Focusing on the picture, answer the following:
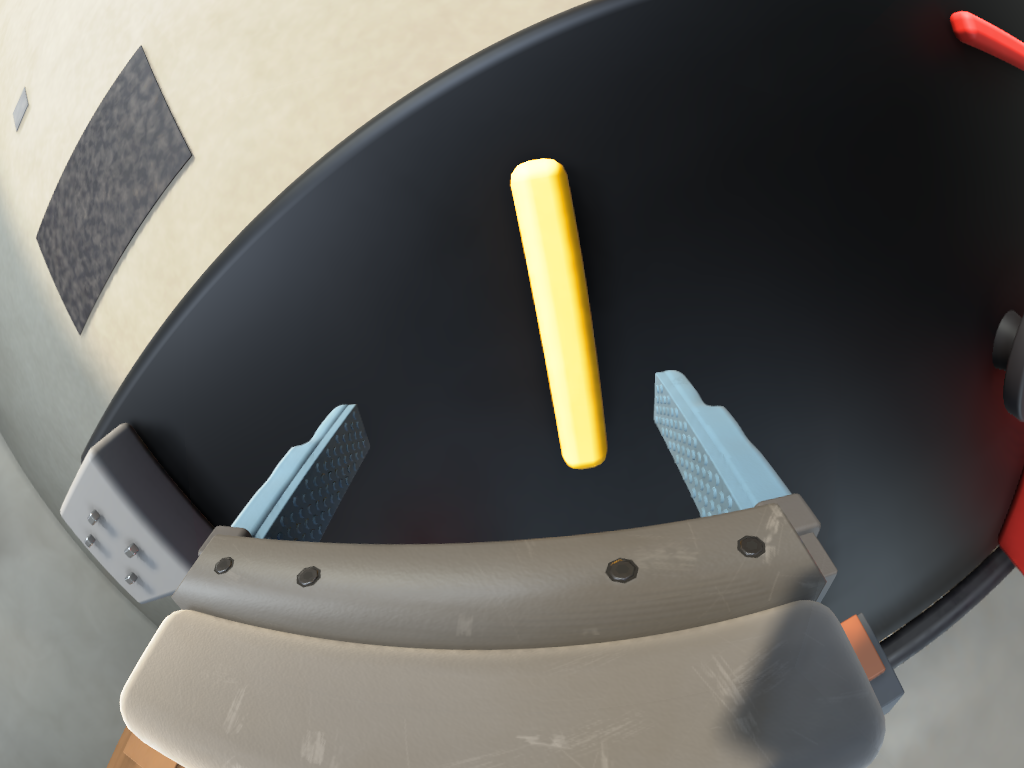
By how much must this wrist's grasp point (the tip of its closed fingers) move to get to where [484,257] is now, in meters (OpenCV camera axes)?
(-0.009, -0.065, 0.021)

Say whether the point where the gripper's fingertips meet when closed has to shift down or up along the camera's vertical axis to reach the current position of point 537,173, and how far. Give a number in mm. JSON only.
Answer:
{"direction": "up", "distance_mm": 87}

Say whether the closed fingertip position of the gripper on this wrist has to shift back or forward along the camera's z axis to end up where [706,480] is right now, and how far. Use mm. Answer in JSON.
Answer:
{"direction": "back", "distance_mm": 54}

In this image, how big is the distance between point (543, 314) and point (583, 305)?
0.016 metres

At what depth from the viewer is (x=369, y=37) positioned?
0.783 m

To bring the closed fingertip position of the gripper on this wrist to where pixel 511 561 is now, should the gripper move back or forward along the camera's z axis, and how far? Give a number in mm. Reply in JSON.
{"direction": "back", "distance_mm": 92}

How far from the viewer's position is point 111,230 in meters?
0.966

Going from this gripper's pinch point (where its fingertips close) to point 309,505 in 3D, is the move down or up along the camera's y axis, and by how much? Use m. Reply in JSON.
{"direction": "down", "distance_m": 0.025}

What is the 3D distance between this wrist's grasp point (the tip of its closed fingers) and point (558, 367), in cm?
3.4

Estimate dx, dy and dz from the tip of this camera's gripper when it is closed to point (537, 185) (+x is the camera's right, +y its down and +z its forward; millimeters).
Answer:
(12, -83, -12)

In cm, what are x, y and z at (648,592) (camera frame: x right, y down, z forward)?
(1.9, 2.9, 5.1)

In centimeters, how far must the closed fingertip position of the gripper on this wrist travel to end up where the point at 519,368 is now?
4.7

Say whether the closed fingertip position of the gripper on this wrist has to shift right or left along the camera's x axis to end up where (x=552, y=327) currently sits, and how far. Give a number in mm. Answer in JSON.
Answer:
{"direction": "right", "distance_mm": 19}

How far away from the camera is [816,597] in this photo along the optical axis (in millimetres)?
44

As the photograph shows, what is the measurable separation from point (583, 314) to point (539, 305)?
0.058 feet

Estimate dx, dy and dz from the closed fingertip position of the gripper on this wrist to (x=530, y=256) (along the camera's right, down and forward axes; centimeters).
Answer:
(1.0, -5.9, 0.2)

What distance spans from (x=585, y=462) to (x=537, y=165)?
130 millimetres

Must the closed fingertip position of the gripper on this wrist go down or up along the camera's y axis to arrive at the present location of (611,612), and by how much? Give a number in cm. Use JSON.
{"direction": "down", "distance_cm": 2.0}

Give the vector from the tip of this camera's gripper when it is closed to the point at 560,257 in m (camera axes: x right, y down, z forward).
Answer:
(0.021, -0.058, -0.001)

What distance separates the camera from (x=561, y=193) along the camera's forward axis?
142mm
